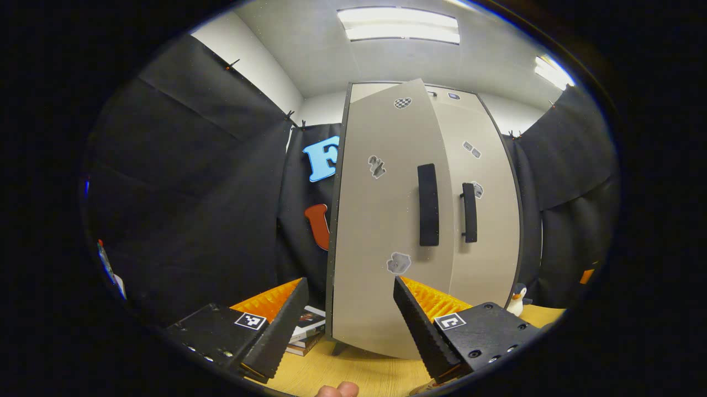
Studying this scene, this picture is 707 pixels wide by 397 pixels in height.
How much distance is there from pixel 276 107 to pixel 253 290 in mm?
1293

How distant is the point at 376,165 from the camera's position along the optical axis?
41.5 centimetres

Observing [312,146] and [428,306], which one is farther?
[312,146]

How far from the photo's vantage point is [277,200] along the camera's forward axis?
1.036m

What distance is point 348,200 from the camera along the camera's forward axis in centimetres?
43.7

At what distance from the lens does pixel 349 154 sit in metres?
0.468

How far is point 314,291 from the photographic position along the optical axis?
91.0 centimetres

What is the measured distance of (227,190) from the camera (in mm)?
662

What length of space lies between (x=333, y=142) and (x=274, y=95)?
3.452ft

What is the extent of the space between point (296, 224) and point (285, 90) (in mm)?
1684

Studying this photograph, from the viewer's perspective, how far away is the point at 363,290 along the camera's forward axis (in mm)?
367

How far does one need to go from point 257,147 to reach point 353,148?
68.9cm

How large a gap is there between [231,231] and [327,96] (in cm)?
204.9

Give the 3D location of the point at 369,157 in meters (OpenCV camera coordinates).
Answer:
(0.030, -0.126, 0.431)

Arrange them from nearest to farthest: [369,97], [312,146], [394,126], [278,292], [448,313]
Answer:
1. [448,313]
2. [278,292]
3. [394,126]
4. [369,97]
5. [312,146]

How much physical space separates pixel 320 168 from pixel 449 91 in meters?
0.824

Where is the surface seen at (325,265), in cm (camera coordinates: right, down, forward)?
(-17.5, 39.4, 91.1)

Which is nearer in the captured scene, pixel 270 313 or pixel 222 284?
pixel 270 313

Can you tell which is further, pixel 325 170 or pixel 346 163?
pixel 325 170

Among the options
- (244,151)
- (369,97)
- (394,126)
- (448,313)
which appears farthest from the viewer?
(244,151)

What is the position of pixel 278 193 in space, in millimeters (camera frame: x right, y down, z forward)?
(-493, -63, 1050)

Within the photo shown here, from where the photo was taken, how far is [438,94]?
0.498 m

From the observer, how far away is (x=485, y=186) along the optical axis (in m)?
0.364
